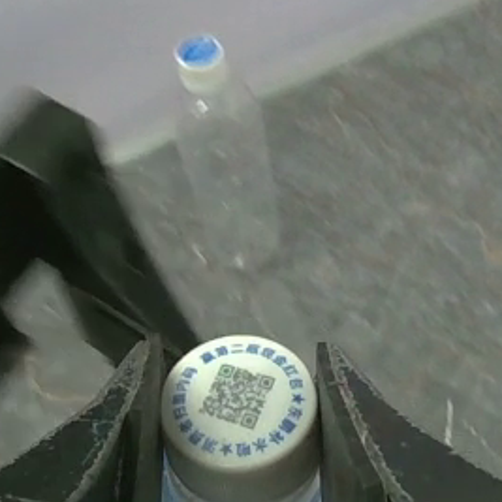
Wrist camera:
depth check: the cap @ 202,55 vs the printed code, which is farther
Tell me briefly. Probably the cap.
I'm curious how wide the cap @ 202,55 is. Tell me briefly. It's about 0.029 m across.
